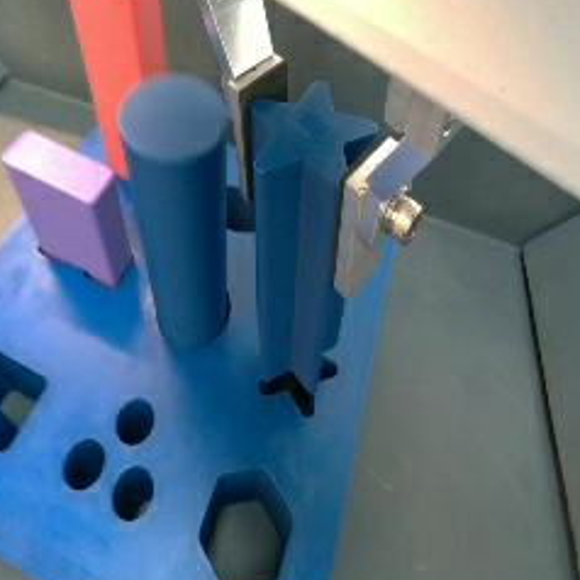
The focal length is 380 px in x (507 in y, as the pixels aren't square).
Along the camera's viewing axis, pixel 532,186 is 0.329 m out.
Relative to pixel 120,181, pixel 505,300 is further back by 0.068 m.
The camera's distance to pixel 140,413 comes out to 0.202 m.
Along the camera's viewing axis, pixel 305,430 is 0.201 m out.
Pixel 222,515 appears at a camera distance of 0.220 m.
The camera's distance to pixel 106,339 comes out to 0.209 m.
